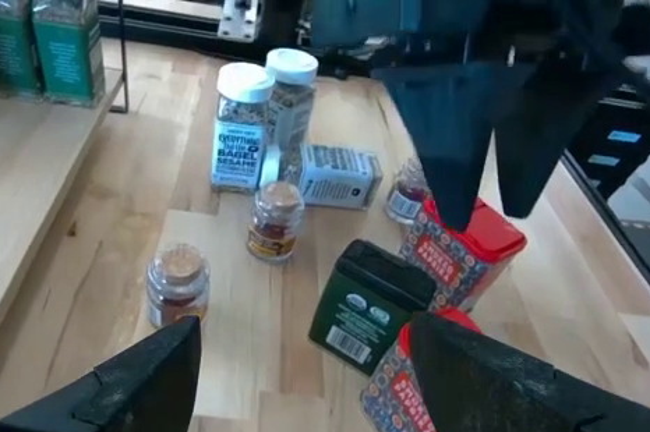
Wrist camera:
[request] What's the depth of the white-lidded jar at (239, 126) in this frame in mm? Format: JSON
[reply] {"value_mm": 370}
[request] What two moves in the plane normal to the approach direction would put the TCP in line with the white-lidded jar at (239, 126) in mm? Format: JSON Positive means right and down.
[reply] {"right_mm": -28, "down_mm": -29}
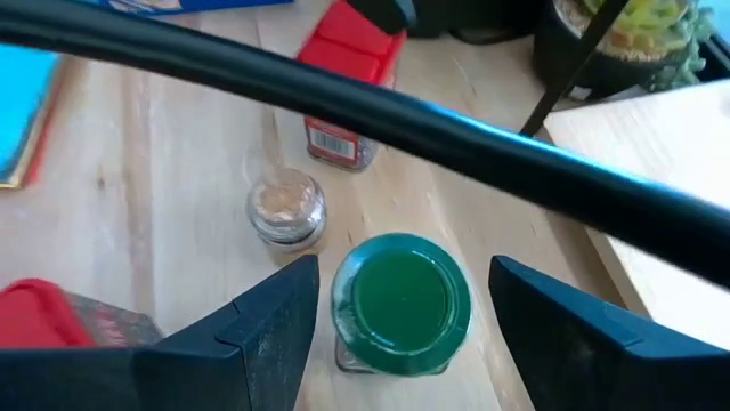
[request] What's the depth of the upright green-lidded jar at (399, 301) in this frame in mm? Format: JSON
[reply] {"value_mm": 115}
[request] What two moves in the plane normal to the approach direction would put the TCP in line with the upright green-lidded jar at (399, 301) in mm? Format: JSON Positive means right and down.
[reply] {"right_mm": -1, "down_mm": 12}
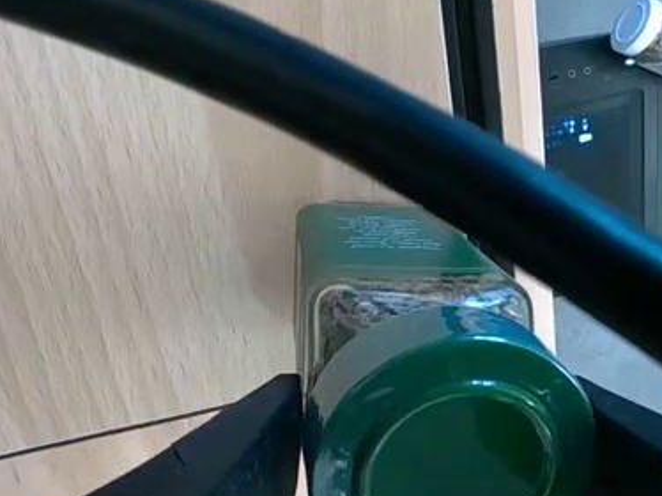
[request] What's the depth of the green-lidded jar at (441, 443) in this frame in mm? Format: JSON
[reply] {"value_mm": 84}
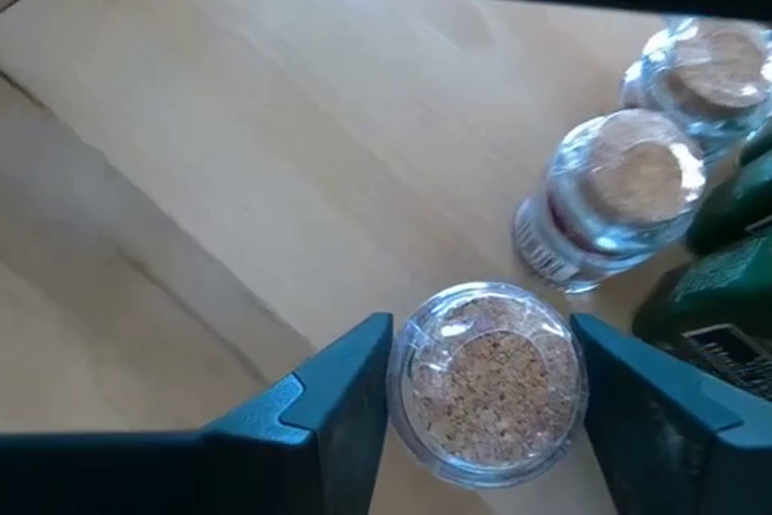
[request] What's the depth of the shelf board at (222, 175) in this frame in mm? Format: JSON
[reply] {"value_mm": 172}
